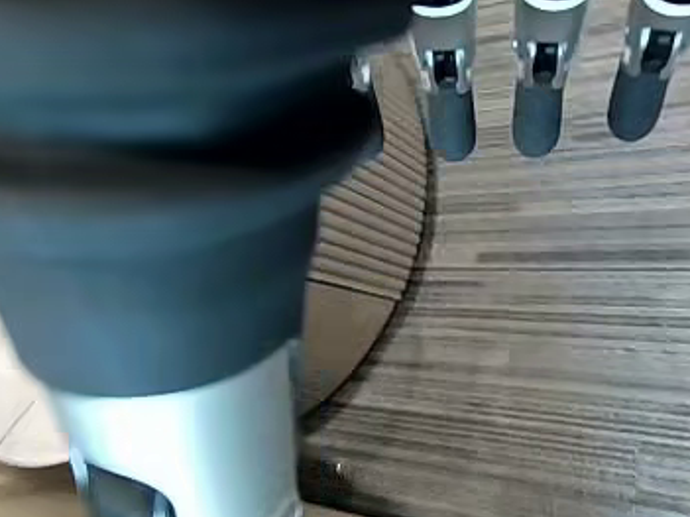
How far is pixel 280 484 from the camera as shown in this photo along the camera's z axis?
7.7 centimetres

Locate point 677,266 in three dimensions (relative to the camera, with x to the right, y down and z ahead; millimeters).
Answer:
(319, 7, 566)

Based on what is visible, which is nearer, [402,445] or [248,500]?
[248,500]

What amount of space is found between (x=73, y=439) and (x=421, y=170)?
2.196 ft

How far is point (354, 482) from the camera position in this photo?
27.27 inches

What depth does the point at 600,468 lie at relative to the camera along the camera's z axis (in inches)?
22.44

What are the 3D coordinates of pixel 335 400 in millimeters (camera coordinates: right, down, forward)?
(-10, 165, 724)

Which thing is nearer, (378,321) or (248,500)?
(248,500)

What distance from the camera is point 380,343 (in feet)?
2.32

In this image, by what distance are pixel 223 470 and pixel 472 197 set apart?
642 millimetres

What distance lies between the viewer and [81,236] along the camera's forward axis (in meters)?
0.05

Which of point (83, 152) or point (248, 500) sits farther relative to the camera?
point (248, 500)

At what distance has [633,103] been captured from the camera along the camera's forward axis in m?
0.17

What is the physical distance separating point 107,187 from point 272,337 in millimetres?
23

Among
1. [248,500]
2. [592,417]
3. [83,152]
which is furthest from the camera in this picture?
[592,417]

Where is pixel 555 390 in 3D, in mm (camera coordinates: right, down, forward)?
(212, 133, 603)

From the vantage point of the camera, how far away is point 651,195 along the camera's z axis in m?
0.59

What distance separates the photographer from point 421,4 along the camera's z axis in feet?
0.38

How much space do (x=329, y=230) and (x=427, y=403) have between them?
21.6 centimetres

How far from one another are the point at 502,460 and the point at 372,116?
0.61m

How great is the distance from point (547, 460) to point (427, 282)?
0.746 ft

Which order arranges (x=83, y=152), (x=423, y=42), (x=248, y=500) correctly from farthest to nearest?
(x=423, y=42) > (x=248, y=500) > (x=83, y=152)

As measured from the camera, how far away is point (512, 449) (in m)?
0.61
